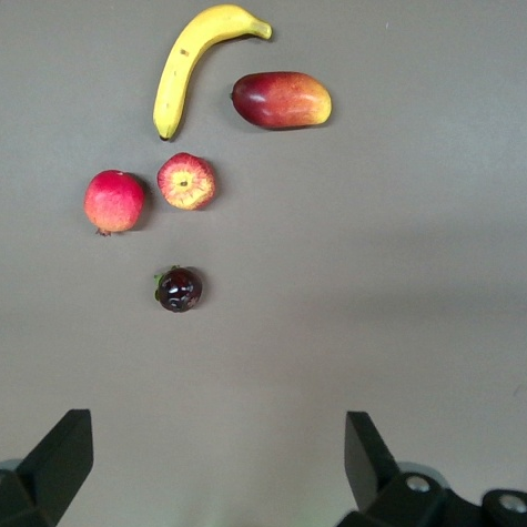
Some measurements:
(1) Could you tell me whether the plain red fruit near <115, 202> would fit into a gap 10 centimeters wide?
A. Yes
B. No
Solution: A. Yes
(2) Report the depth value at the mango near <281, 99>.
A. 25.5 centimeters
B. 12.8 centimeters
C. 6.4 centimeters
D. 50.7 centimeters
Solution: D. 50.7 centimeters
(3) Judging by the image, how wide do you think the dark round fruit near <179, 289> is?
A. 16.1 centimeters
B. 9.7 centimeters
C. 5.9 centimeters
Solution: C. 5.9 centimeters
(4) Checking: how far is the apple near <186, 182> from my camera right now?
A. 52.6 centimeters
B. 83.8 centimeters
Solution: A. 52.6 centimeters
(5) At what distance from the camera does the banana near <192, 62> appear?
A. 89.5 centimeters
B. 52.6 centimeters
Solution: B. 52.6 centimeters
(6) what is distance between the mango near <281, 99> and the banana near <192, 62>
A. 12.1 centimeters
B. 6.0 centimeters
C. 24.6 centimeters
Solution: A. 12.1 centimeters
